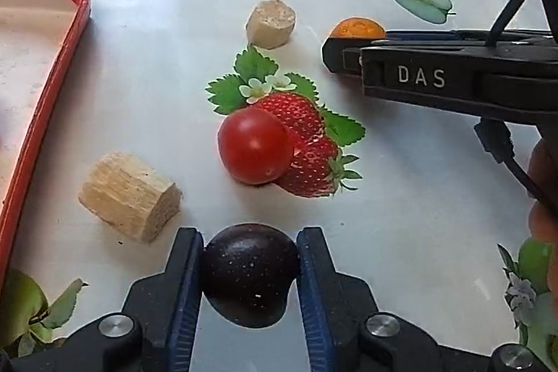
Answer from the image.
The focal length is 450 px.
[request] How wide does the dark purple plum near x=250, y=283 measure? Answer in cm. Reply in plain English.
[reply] Around 2.5 cm across.
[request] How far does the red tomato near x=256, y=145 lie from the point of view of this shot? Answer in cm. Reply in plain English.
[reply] It's roughly 18.1 cm from the lens.
